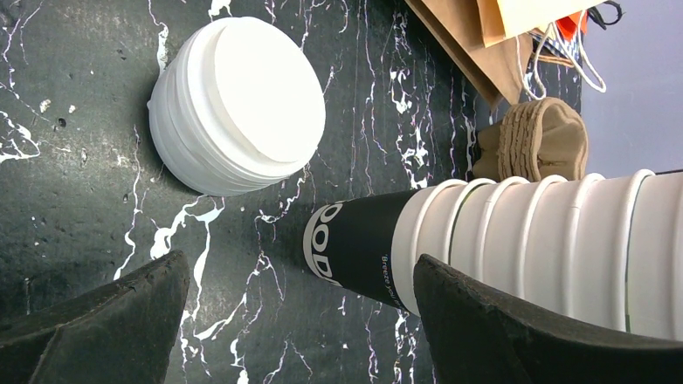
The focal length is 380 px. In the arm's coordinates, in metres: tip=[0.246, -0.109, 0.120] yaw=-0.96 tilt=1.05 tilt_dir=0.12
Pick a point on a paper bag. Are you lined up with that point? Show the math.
Paper bag: pixel (460, 45)
Spot straight below the gripper: (189, 241)
Offset right in the image ≈ 0.250 m
Offset up in the image ≈ 0.176 m
Image right, in the arm's axes = (cos(yaw), sin(yaw)) = (cos(-0.96), sin(-0.96)) = (0.574, -0.819)
Image up, in the arm's axes = (-sin(yaw), cos(yaw)) = (0.819, 0.574)
Move = offset right * image right + offset up * image up = 0.250 * (0.574, -0.819) + 0.176 * (0.819, 0.574) = (0.288, -0.104) m
Target = tip + move = (0.246, -0.109) + (0.288, -0.104) = (0.534, -0.213) m
Length of the move = sqrt(0.288^2 + (-0.104)^2) = 0.306 m
Lined up (within 0.02 m)? 0.306 >= 0.02, so no
